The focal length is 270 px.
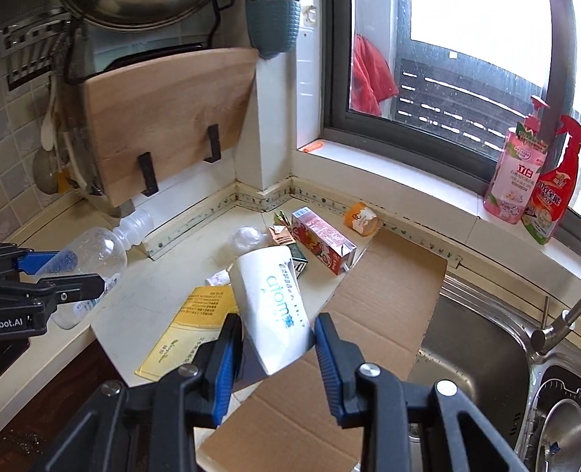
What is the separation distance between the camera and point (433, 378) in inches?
18.45

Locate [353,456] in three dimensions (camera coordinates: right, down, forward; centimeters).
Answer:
(7.8, 25.4, 22.0)

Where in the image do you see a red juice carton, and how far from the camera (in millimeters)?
[321, 240], 448 millimeters

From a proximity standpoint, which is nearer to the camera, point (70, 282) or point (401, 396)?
point (401, 396)

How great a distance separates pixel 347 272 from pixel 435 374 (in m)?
0.34

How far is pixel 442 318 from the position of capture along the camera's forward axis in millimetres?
453

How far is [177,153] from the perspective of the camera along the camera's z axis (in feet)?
1.36

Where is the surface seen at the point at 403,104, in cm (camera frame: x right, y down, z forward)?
(56.9, -66.3, 111.9)

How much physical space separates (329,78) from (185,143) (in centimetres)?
41.1

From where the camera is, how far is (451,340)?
1.501 ft

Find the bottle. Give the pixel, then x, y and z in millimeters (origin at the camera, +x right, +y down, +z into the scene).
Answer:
[100, 252], at (-143, 11, 161)

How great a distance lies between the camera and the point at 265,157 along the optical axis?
0.55m

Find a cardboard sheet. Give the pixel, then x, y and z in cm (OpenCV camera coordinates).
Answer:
(383, 300), at (15.3, 10.3, 40.1)

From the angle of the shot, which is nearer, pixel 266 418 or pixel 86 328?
pixel 266 418

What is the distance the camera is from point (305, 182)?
0.63 m

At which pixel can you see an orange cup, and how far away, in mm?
[360, 218], 511 mm

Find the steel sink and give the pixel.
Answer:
(482, 343)

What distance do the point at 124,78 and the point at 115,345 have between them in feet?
1.28

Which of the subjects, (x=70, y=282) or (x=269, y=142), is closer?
(x=70, y=282)

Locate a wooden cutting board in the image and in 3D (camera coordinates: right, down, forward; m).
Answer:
[169,115], at (-0.182, -0.187, 0.342)

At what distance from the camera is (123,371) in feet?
0.96

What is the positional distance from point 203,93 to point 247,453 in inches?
20.14

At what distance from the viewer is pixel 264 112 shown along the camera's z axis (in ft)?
1.60
